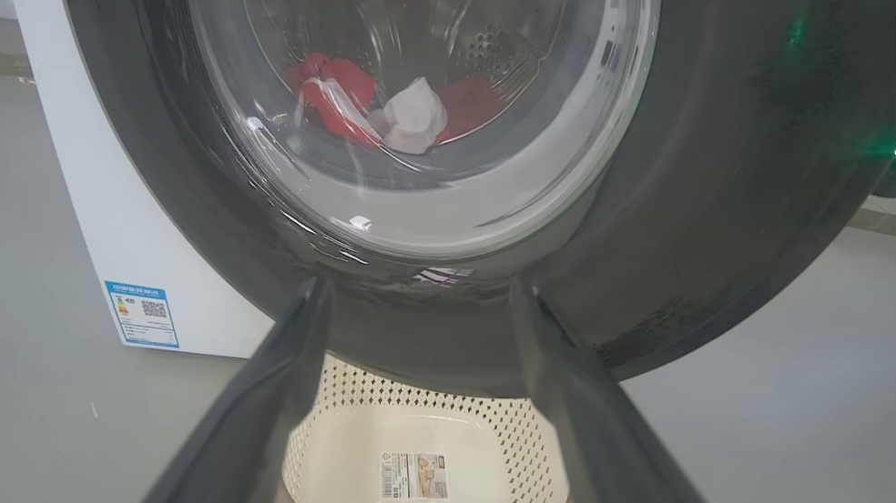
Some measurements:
Looking at this picture, how long is the paper label located at (411, 472)? -> Roughly 7.8cm
Give me the depth of the paper label located at (411, 472). -> Roughly 51.1cm
